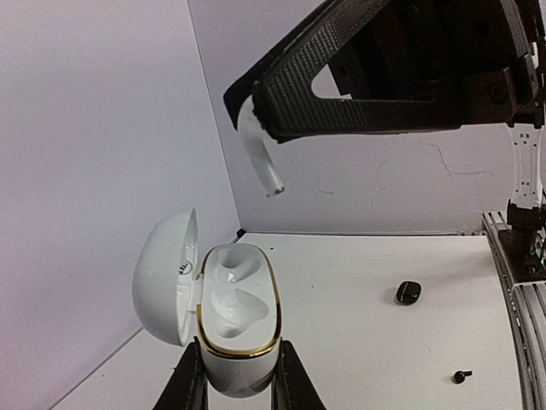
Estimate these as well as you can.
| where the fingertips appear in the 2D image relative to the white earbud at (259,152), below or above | Below. |
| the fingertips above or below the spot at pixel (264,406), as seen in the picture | Above. |
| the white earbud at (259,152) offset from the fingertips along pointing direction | 1 in. |
